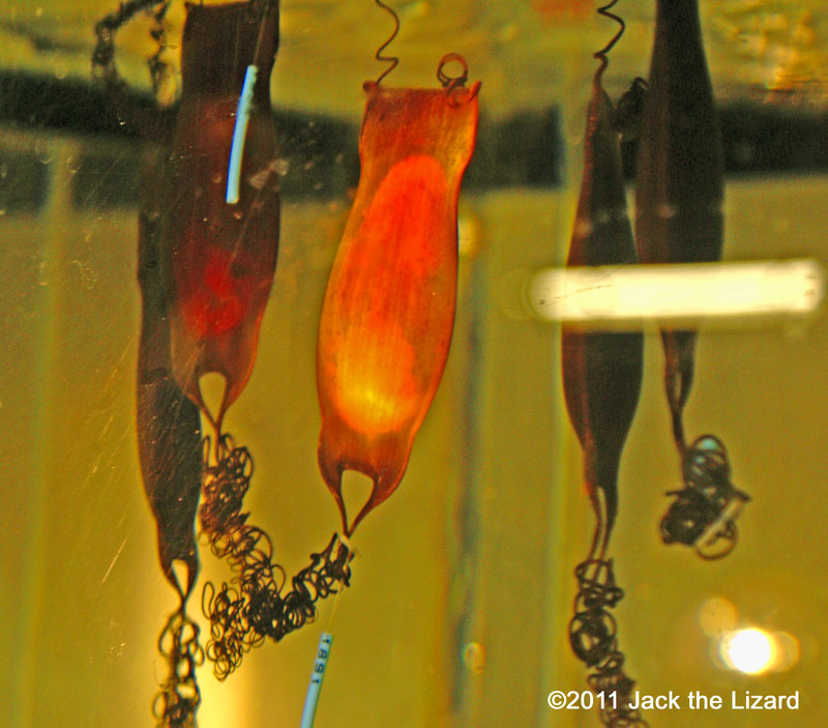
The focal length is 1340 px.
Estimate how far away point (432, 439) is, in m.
0.177
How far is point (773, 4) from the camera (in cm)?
17.2
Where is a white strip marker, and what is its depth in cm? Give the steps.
Pixel: (240, 136)
Opposite edges: (229, 204), (250, 65)
Size in the image = √((250 - 229)² + (204 - 65)²) = 141 px
Actual size ≈ 2.0 cm
Distance from the camera = focal length · actual size / size in the image = 1340 · 2.0 / 141 = 19.0 cm
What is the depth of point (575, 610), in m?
0.169
